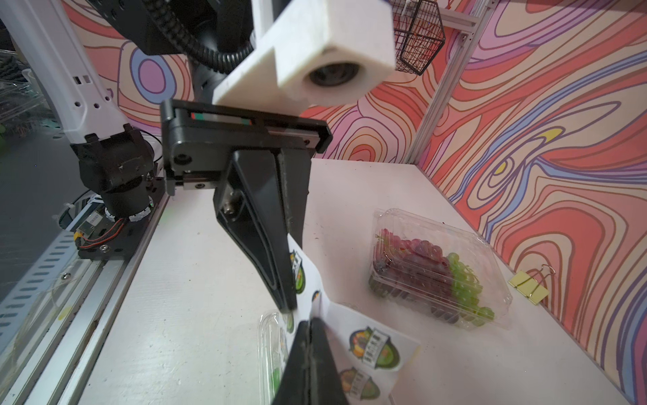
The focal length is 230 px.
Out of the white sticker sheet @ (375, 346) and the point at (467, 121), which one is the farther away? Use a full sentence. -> Depth comparison of the white sticker sheet @ (375, 346) and the point at (467, 121): the farther is the point at (467, 121).
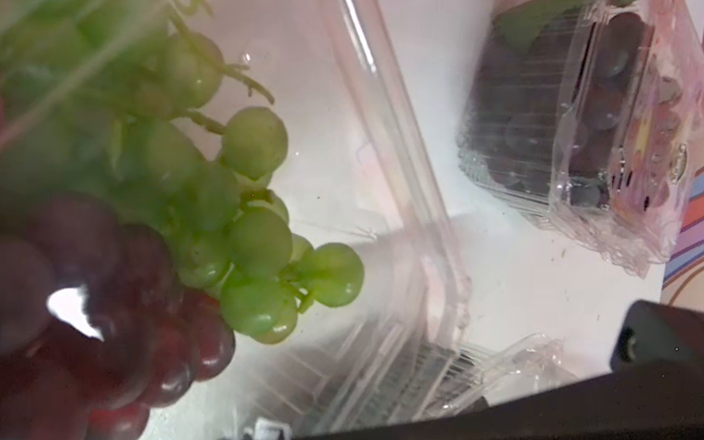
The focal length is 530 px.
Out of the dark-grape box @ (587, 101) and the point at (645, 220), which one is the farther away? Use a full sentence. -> Depth comparison of the dark-grape box @ (587, 101) and the point at (645, 220): the farther is the point at (645, 220).
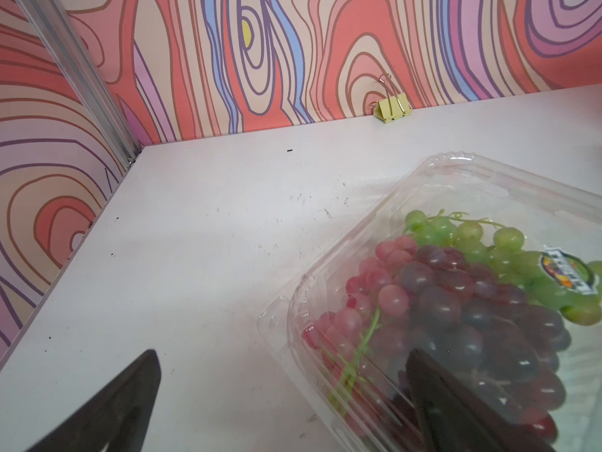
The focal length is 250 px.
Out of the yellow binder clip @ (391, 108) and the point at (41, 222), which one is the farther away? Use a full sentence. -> Depth comparison of the yellow binder clip @ (391, 108) and the point at (41, 222): the farther is the yellow binder clip @ (391, 108).
